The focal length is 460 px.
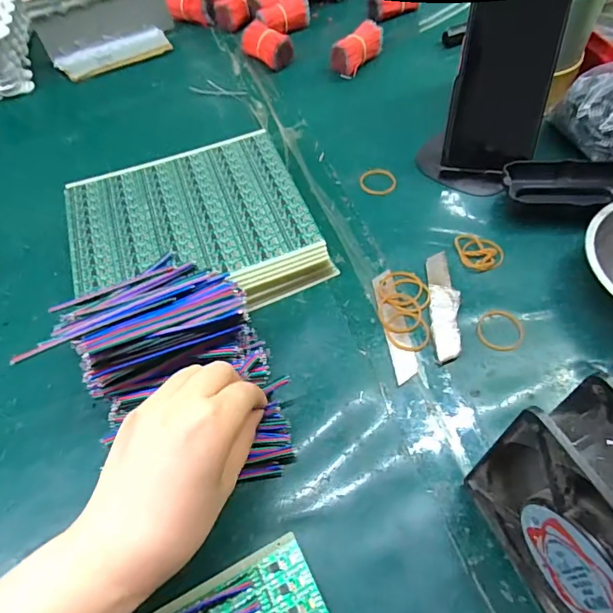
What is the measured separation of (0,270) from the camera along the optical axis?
16.27 inches

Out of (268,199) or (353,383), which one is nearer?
(353,383)

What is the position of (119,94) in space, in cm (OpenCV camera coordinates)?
(-22.8, -25.9, 56.2)

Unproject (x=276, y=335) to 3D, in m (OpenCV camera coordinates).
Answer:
(-0.023, 0.023, 0.354)

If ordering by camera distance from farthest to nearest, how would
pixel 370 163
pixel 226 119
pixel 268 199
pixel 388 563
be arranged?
pixel 226 119
pixel 370 163
pixel 268 199
pixel 388 563

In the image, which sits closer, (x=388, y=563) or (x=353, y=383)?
(x=388, y=563)

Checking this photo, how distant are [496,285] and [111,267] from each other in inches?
12.07

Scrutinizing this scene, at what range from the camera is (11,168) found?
520 millimetres

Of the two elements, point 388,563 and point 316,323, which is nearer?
point 388,563

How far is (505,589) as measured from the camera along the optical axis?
251 mm

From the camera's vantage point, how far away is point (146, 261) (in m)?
0.369

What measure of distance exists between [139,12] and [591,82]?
546 millimetres

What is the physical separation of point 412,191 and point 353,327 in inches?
6.21

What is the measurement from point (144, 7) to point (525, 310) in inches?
23.83

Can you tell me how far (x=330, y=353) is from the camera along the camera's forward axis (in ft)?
1.115

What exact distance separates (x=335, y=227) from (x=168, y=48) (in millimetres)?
401

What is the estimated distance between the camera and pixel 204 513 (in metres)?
0.229

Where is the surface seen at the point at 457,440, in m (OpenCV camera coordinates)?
(0.098, 0.087, 0.298)

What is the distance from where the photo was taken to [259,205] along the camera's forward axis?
39.3 centimetres

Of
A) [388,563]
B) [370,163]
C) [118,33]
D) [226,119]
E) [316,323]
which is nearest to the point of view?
[388,563]

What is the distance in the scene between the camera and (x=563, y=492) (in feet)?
0.625

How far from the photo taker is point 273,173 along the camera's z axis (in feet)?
1.358

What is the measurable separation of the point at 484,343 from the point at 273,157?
24.9cm
